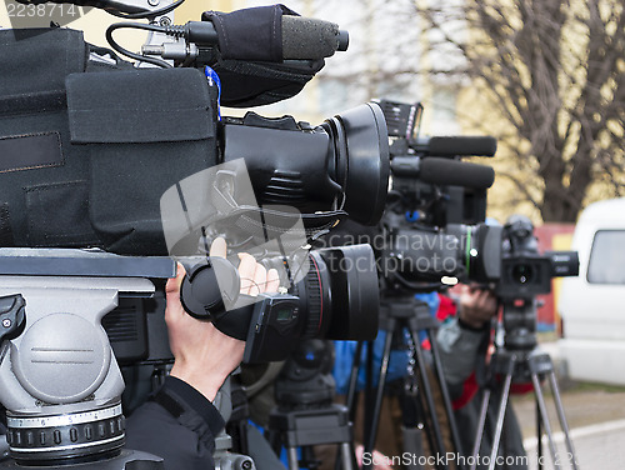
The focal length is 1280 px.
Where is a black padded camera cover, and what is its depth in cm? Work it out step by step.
Pixel: (256, 58)
Edge pixels: (229, 13), (283, 99)
Size in the image = sqrt((283 - 229)^2 + (99 - 13)^2) = 102 px
Actual size: about 12.4 cm
Depth = focal length * actual size / size in the image = 1280 * 12.4 / 102 = 155.6 cm
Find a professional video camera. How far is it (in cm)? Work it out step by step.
Pixel: (436, 206)
Edge pixels: (419, 104), (449, 276)
Size in the image = sqrt((449 - 419)^2 + (276 - 104)^2) = 175 px
Actual size: about 32.9 cm
Depth = focal length * actual size / size in the image = 1280 * 32.9 / 175 = 240.6 cm
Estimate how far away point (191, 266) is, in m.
1.546
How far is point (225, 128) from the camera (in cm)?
149.6
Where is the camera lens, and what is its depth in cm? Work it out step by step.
Pixel: (316, 161)
Edge pixels: (224, 149), (389, 171)
Size in the image = sqrt((389 - 224)^2 + (171 - 149)^2) = 166 px
Actual size: about 19.6 cm
Depth = focal length * actual size / size in the image = 1280 * 19.6 / 166 = 151.1 cm
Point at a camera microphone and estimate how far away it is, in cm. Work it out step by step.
Pixel: (444, 171)
Edge pixels: (391, 164), (494, 179)
Size in the image = sqrt((494 - 391)^2 + (179 - 164)^2) = 104 px
Actual size: about 18.9 cm
Depth = focal length * actual size / size in the image = 1280 * 18.9 / 104 = 232.6 cm
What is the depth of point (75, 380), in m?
1.419
